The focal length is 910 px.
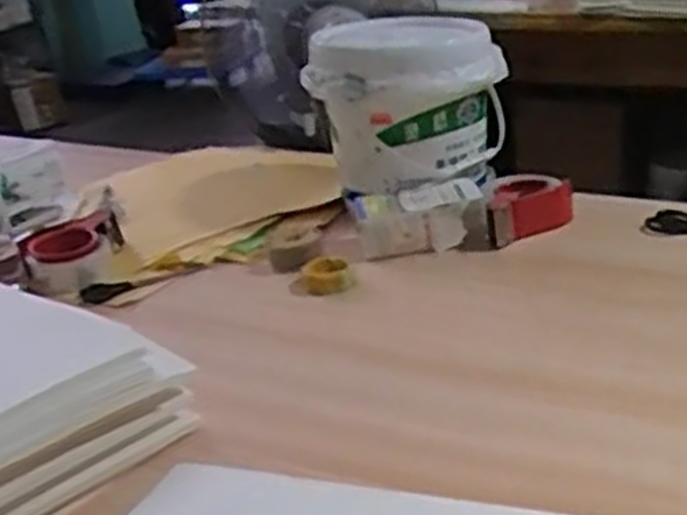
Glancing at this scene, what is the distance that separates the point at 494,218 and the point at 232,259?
36.2cm

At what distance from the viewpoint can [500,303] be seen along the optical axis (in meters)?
1.059

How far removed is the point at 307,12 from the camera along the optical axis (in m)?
1.716

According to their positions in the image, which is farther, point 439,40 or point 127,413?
point 439,40

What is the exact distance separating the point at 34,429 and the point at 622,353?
1.818 ft

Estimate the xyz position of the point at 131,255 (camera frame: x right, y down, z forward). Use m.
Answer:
(-0.291, 0.000, 1.380)

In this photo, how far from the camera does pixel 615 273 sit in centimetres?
108.3

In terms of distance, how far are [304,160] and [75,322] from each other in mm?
697

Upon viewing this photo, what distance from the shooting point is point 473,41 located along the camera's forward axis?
1290 millimetres

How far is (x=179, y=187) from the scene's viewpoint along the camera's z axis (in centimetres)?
151.5

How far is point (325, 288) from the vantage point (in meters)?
1.187

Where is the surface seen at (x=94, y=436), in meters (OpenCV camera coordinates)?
(-0.207, 0.155, 0.827)

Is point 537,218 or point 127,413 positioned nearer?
point 127,413

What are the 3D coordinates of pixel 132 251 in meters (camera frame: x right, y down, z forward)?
(-0.290, -0.006, 1.386)

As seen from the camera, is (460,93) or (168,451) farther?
(460,93)

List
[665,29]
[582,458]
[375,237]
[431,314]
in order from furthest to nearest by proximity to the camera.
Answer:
[665,29] → [375,237] → [431,314] → [582,458]

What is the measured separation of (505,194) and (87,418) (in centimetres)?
67.1

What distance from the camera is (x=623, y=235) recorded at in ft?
3.891

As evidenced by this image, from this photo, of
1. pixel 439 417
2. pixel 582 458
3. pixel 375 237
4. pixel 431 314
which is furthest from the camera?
pixel 375 237

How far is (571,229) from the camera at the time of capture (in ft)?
4.082

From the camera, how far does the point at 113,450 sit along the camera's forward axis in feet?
2.781

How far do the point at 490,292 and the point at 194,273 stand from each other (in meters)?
0.419

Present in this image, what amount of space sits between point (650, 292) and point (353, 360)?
1.165 ft
